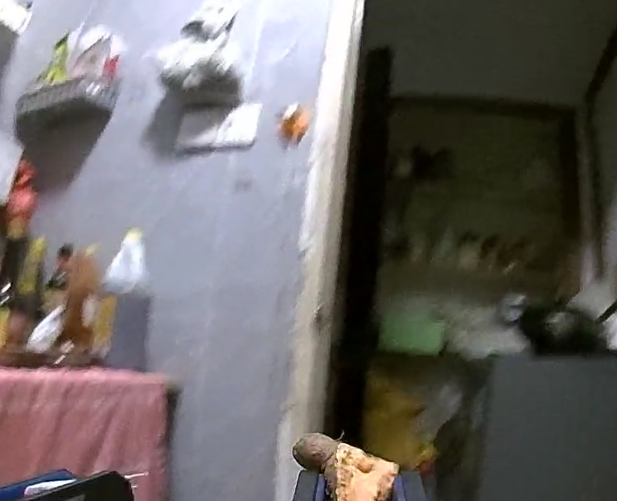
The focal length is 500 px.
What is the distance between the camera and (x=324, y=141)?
0.931m

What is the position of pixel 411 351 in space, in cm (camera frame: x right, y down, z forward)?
(40.2, 38.8, 187.5)

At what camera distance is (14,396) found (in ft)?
1.563

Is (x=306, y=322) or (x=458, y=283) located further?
(x=458, y=283)

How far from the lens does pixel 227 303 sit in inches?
34.84

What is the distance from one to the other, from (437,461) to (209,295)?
1.196 meters

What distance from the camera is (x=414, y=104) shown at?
2.318 meters

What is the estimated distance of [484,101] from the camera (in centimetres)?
222.4

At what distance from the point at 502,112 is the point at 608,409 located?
161.7 centimetres

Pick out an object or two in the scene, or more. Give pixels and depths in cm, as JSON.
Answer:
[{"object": "orange-brown peel scrap", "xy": [353, 493], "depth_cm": 9.8}]

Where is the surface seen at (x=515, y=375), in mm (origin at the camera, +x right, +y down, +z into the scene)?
(480, 279, 1050)

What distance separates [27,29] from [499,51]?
1698 mm

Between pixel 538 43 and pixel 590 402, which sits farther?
pixel 538 43

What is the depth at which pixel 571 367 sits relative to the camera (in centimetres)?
103.1

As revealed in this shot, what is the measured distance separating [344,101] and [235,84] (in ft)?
0.730

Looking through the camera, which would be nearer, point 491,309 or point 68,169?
point 68,169

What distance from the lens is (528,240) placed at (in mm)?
2008

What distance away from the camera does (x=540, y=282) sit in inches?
76.44
